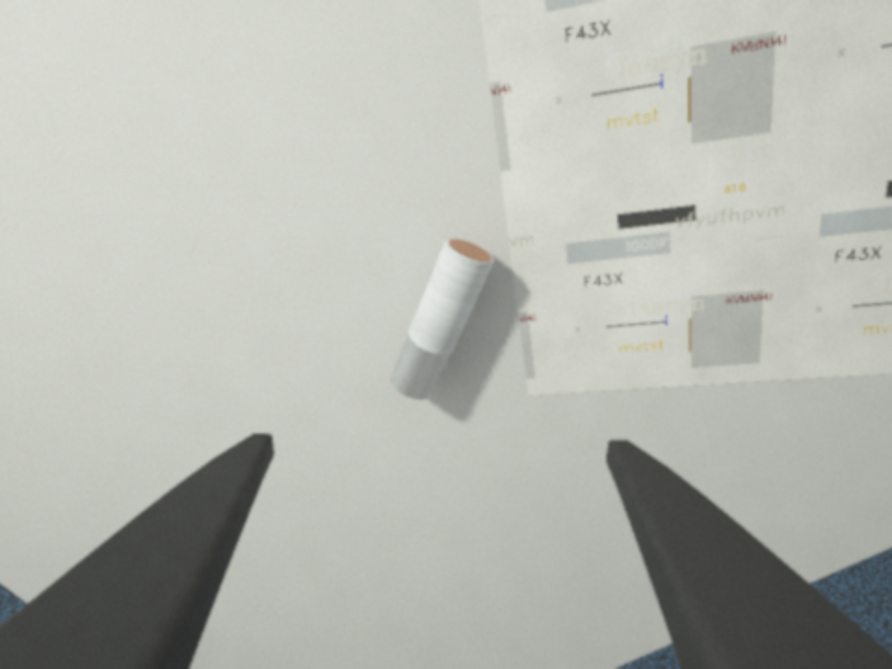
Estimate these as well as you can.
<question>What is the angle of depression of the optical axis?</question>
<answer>64 deg</answer>
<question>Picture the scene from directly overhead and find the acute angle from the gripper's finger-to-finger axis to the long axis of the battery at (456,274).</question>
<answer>69 deg</answer>
